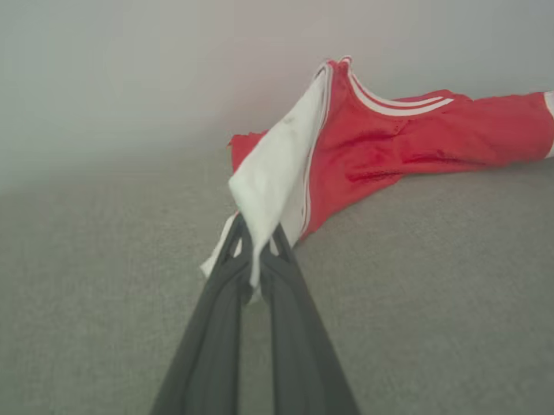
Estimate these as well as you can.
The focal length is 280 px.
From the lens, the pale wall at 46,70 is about 33.8 centimetres away.
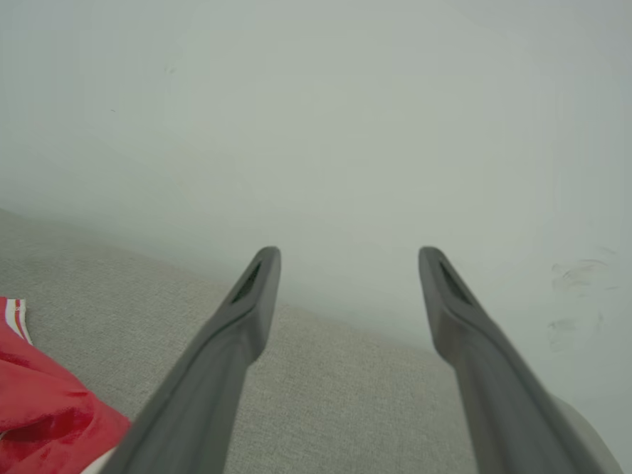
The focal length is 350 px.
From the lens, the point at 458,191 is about 52.4 centimetres away.
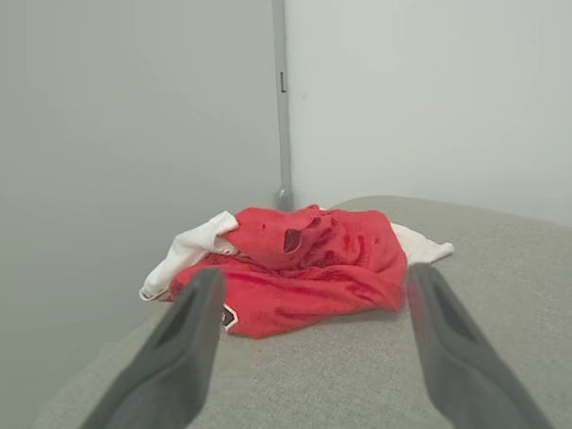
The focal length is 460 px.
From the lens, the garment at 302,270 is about 36.6 centimetres away.
